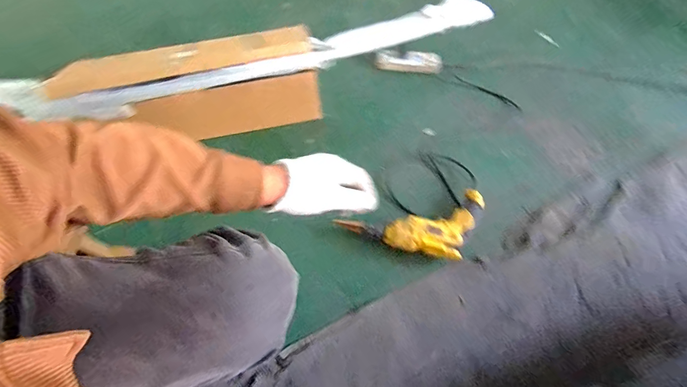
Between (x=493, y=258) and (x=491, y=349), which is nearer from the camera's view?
(x=491, y=349)

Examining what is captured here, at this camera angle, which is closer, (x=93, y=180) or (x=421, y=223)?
(x=93, y=180)

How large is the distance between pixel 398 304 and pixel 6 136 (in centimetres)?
68.0

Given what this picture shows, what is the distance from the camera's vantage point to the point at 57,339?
0.223 meters

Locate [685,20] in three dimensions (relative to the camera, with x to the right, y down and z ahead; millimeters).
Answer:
(1129, -571, 1148)

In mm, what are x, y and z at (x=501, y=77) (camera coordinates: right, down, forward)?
(442, -324, 974)

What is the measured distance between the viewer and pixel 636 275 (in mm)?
745

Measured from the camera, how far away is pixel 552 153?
0.893m

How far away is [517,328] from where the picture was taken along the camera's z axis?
707mm

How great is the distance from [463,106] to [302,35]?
1.532ft

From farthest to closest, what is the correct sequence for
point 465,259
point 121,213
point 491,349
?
point 465,259
point 491,349
point 121,213

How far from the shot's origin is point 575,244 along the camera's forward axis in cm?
79.6

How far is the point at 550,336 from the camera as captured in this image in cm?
68.7

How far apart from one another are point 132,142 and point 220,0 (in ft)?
4.180

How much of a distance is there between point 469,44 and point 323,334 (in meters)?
0.878

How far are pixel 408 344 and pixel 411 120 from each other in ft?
1.864

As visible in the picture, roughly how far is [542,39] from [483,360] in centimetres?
87.2

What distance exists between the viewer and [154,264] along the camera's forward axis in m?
0.332

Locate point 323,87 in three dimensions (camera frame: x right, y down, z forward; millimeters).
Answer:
(-55, -299, 984)

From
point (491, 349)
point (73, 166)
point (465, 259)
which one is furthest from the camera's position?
point (465, 259)

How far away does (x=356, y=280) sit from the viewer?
30.50 inches

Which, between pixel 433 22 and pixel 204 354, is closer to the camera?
pixel 204 354

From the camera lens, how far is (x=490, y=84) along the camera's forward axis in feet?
3.196
